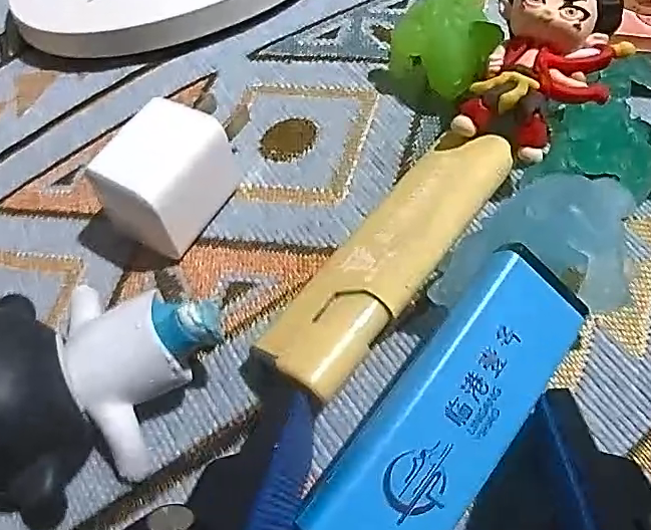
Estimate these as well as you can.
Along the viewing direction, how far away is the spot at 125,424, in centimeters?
11.9 cm

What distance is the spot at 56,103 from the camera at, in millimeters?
202 mm

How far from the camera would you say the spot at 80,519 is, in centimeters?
12.3 cm

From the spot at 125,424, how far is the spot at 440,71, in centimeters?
12.3 cm

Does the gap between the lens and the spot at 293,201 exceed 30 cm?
no

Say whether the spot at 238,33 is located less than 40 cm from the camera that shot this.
yes

